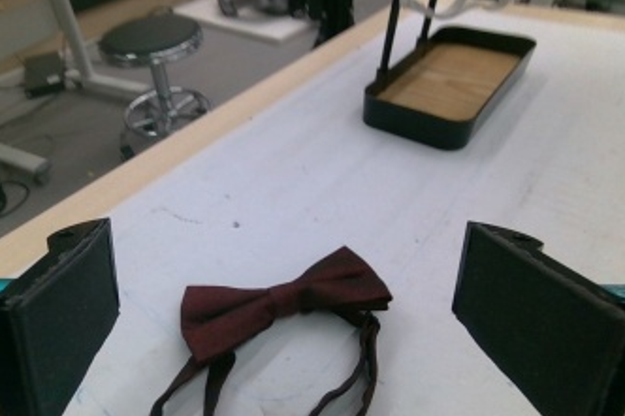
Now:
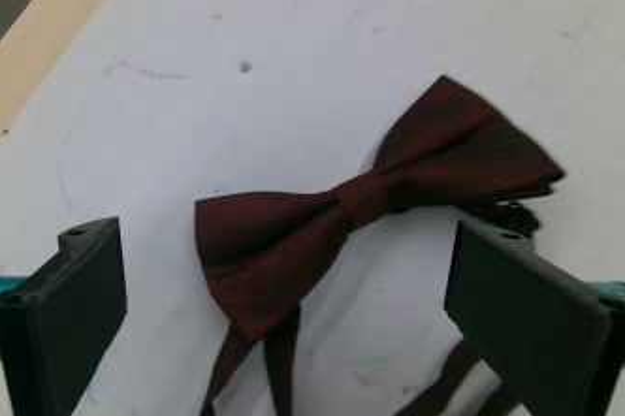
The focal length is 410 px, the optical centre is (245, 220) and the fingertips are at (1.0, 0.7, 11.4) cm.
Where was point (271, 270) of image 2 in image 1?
[222, 323]
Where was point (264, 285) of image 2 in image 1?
[216, 331]
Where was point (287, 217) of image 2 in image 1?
[239, 297]
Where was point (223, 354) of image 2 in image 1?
[180, 374]
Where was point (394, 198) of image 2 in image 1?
[301, 298]
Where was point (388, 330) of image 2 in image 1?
[288, 382]
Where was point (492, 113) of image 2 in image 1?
[367, 269]
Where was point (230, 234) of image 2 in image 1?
[203, 304]
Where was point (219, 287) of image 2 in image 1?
[188, 333]
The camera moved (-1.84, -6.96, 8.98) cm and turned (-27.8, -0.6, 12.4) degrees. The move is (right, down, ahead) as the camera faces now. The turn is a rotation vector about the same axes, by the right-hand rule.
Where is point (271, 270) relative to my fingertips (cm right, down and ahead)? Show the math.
Match in image 1: (222, 323)
Lens distortion: small
With the camera's turn undone = (222, 323) rotated by (27.8, 0.6, -12.4) degrees = (227, 124)
Parallax in y = 124 − 270 = -146 px
Pixels from centre = 124 − 220 = -96 px
Depth = (focal length × move down − pixels from centre × move ahead) ÷ parallax = (410 × (-6.96) − (-96) × 8.98) ÷ (-146) = (-2853.6 − (-862.08)) ÷ (-146) = -1991.52 ÷ (-146) = 13.6 cm
Right of the camera = (x − centre x) × depth ÷ focal length = (271 − 245) × 13.6 ÷ 410 = 0.9 cm
Down from the camera = (y − centre y) × depth ÷ focal length = (270 − 220) × 13.6 ÷ 410 = 1.7 cm
From the fingertips = (right, down, depth) − fingertips = (0.9, 1.7, 13.6) − (1.0, 0.7, 11.4) = (-0.1, 1.0, 2.2) cm
If I closed now, would that point be between the fingertips? no
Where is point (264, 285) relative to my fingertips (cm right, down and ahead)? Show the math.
Match in image 1: (216, 331)
Lens distortion: small
With the camera's turn undone = (216, 331) rotated by (27.8, 0.6, -12.4) degrees = (223, 133)
Parallax in y = 133 − 285 = -152 px
Pixels from centre = 133 − 220 = -87 px
Depth = (focal length × move down − pixels from centre × move ahead) ÷ parallax = (410 × (-6.96) − (-87) × 8.98) ÷ (-152) = (-2853.6 − (-781.26)) ÷ (-152) = -2072.34 ÷ (-152) = 13.6 cm
Right of the camera = (x − centre x) × depth ÷ focal length = (264 − 245) × 13.6 ÷ 410 = 0.6 cm
Down from the camera = (y − centre y) × depth ÷ focal length = (285 − 220) × 13.6 ÷ 410 = 2.2 cm
From the fingertips = (right, down, depth) − fingertips = (0.6, 2.2, 13.6) − (1.0, 0.7, 11.4) = (-0.4, 1.5, 2.2) cm
If I closed now, would that point be between the fingertips? no
